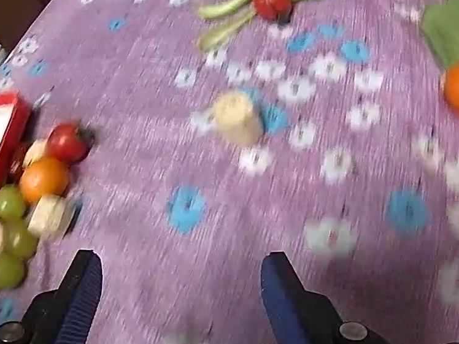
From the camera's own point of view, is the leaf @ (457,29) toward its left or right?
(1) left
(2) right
(2) right
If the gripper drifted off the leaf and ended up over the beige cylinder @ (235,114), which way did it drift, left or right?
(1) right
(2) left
(2) left
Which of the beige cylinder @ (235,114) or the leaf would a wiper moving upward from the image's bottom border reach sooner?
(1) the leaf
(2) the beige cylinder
(2) the beige cylinder
